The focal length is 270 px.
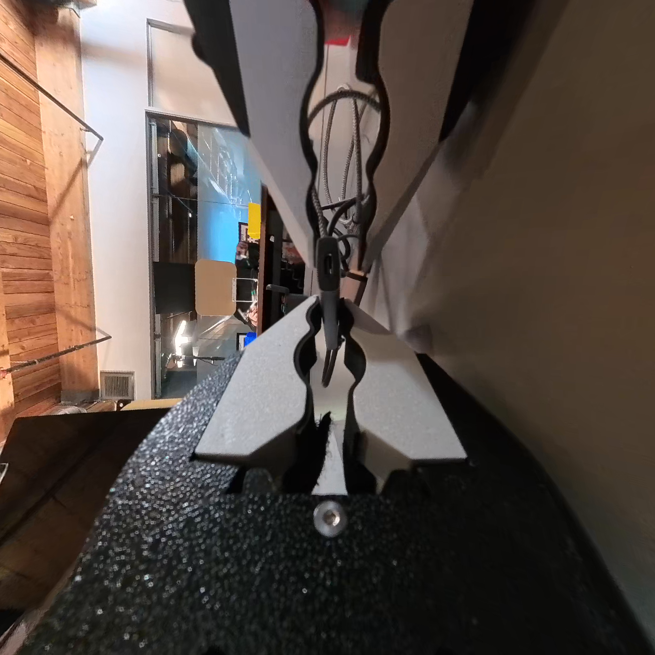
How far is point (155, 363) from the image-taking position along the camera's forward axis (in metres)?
3.875

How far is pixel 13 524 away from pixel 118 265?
12.768ft

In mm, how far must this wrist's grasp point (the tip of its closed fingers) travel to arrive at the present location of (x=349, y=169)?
195

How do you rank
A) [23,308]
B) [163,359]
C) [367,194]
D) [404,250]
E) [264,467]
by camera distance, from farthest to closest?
[163,359] → [23,308] → [367,194] → [404,250] → [264,467]

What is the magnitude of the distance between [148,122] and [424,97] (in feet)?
15.335

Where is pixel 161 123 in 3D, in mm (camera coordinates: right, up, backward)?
(-2071, 2549, -3437)

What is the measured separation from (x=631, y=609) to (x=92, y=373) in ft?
15.648

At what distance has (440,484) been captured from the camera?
59 millimetres

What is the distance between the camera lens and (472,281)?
0.098 meters

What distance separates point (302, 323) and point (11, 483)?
2.490 feet

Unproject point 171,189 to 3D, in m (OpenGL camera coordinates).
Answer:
(-2.034, 1.802, -3.589)

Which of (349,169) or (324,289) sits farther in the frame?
(349,169)

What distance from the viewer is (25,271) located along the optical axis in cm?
296.0

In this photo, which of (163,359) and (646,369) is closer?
(646,369)

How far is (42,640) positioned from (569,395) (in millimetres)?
105

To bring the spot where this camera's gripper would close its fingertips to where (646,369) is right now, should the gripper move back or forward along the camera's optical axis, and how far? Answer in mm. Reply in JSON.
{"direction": "back", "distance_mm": 101}

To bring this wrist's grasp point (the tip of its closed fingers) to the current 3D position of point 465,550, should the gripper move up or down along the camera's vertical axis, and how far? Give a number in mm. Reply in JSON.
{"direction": "down", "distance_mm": 53}

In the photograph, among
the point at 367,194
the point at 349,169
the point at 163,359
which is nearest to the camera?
the point at 367,194

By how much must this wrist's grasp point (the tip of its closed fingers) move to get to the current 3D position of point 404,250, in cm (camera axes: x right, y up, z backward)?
(4.2, 2.7, 0.0)

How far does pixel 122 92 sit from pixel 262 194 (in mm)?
3287

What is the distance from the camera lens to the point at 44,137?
3.091m

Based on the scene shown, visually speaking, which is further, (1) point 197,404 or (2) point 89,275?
(2) point 89,275

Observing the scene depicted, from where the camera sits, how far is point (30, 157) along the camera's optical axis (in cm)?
295.2

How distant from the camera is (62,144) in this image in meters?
3.137

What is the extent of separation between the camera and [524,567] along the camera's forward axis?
44mm

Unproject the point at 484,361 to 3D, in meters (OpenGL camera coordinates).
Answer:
(0.051, -0.011, -0.090)

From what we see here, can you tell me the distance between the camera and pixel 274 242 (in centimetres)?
174.4
